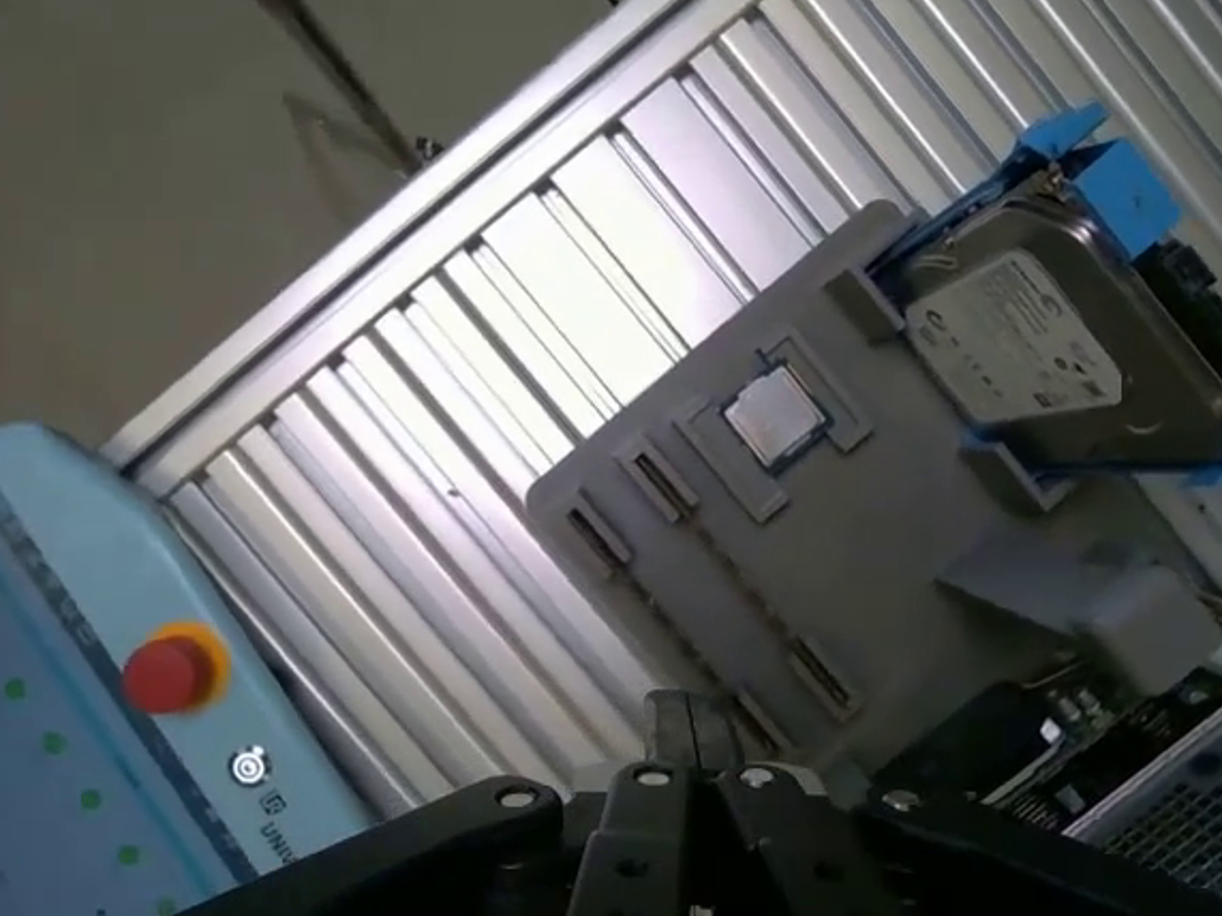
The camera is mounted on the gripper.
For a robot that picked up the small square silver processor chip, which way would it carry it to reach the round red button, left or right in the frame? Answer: left
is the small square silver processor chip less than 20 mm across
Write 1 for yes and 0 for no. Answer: 0
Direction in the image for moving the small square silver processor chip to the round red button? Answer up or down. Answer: down
